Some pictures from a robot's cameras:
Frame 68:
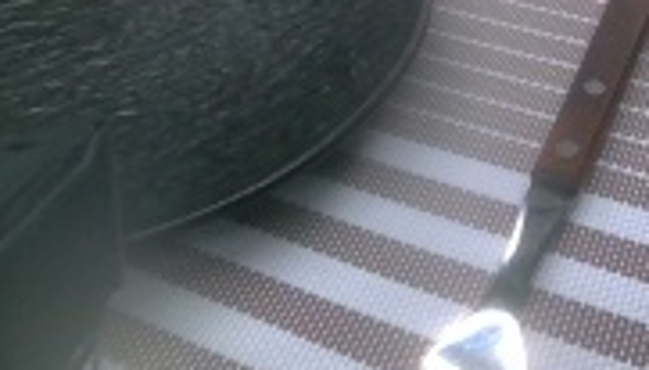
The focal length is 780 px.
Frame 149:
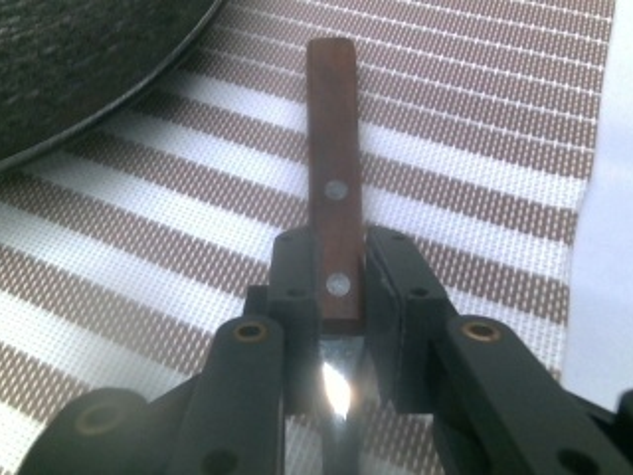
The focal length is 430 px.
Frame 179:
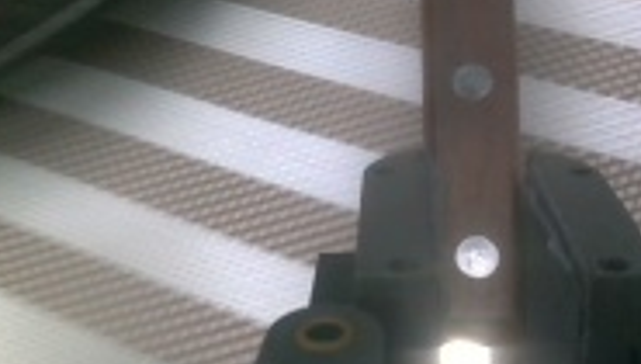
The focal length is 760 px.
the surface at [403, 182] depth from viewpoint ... 91 mm
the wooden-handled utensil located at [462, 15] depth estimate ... 97 mm
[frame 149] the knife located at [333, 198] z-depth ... 99 mm
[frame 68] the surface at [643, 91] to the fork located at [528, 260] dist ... 74 mm
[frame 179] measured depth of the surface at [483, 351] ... 83 mm
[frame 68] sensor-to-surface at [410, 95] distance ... 234 mm
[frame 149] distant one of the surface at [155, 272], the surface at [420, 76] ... the surface at [420, 76]
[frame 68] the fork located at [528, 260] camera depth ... 189 mm
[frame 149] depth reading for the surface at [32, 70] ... 132 mm
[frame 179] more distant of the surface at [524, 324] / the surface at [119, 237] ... the surface at [119, 237]
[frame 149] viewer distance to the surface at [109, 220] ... 120 mm
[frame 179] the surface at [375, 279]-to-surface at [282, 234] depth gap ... 51 mm
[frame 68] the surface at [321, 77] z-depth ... 219 mm
